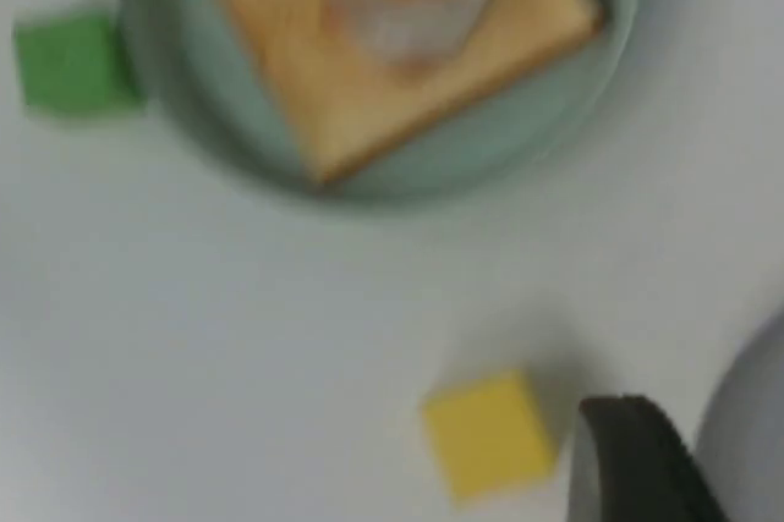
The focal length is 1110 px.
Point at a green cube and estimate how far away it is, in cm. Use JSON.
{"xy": [75, 72], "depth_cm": 39.5}
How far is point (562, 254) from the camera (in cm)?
38.5
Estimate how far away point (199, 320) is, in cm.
41.1
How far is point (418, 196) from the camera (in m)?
0.39
